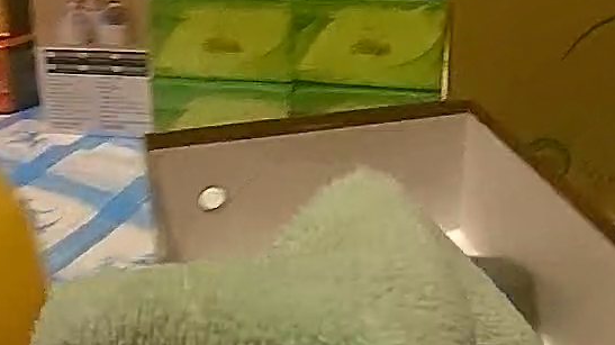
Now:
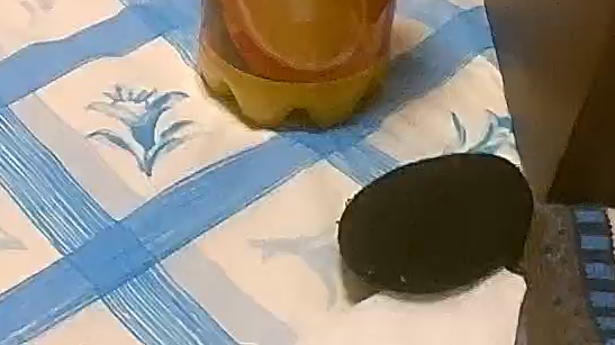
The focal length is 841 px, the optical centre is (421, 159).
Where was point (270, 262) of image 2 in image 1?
out of view
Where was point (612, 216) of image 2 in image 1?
out of view
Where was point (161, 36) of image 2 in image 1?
out of view
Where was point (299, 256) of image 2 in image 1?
out of view
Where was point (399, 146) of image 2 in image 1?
out of view
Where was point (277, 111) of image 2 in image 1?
out of view
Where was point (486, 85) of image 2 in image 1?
out of view
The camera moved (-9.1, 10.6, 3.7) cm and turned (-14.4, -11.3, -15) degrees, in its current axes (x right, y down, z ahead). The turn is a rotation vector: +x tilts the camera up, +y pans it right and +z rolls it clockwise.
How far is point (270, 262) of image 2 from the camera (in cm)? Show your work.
Match in image 1: out of view, so can't triangulate
Depth by eye ~ 30.2 cm
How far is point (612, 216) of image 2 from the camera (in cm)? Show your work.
Match in image 1: out of view, so can't triangulate
Depth by eye ~ 31.2 cm
